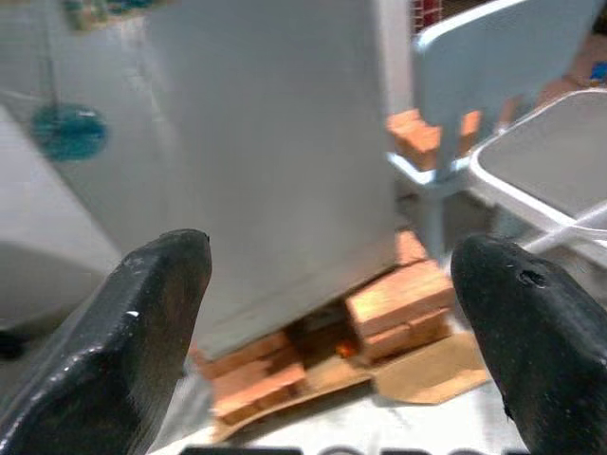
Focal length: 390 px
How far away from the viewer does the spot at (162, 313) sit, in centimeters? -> Around 7.2 centimeters
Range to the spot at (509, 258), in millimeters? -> Around 80 millimeters
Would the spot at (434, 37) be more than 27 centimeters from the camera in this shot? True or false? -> True
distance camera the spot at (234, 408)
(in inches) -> Around 32.3 inches
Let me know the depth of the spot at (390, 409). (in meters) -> Around 0.843 meters
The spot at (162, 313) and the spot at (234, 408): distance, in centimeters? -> Around 84.3 centimeters
